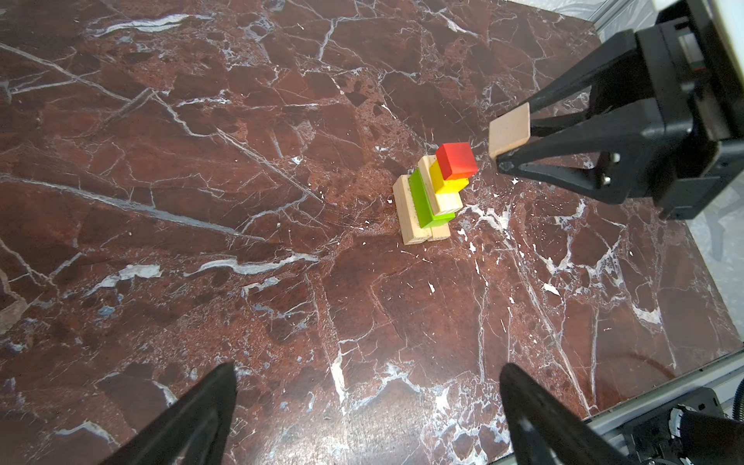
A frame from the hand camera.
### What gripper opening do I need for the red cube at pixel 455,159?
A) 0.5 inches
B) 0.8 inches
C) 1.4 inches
C) 1.4 inches

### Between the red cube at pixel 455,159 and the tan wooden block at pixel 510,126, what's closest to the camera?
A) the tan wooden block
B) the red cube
A) the tan wooden block

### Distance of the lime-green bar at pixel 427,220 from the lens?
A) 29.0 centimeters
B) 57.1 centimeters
A) 29.0 centimeters

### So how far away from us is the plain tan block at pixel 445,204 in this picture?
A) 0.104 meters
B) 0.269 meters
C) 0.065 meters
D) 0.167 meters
B) 0.269 meters

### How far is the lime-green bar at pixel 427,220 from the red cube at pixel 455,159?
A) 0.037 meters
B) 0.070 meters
B) 0.070 meters

